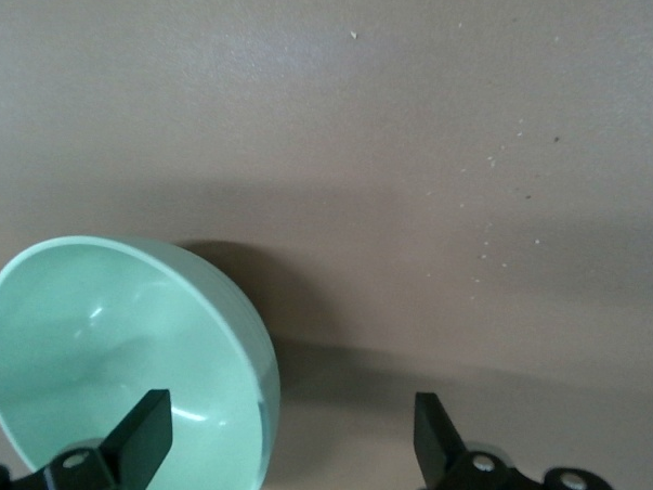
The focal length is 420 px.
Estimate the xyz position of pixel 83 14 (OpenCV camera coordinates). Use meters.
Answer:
(-0.110, -0.104, 0.188)

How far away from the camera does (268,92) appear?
0.175 m

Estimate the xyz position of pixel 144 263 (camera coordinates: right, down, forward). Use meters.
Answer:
(-0.087, 0.009, 0.199)

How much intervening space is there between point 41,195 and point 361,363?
187 mm

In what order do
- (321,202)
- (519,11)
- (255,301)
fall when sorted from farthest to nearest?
(255,301), (321,202), (519,11)

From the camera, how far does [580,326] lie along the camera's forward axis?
16.4 cm

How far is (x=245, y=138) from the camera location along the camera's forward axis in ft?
0.597

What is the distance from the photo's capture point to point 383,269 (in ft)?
0.589

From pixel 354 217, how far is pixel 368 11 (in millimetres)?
79

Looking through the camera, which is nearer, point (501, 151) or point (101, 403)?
point (501, 151)

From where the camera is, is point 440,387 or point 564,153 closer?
point 564,153

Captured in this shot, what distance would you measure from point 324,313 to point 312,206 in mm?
49

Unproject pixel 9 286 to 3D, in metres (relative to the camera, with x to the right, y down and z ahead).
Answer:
(-0.129, 0.017, 0.168)

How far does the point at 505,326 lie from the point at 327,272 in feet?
0.254

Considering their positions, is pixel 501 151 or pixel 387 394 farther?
pixel 387 394

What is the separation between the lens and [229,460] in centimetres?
18.9

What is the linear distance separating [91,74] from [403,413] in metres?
0.215

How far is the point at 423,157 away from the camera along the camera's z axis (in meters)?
0.165

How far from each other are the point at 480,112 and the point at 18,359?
0.225m

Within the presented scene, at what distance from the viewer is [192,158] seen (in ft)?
0.626

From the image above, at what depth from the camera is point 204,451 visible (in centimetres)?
20.1

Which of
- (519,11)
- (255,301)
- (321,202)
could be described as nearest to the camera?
(519,11)

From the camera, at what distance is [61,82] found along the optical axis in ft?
0.655
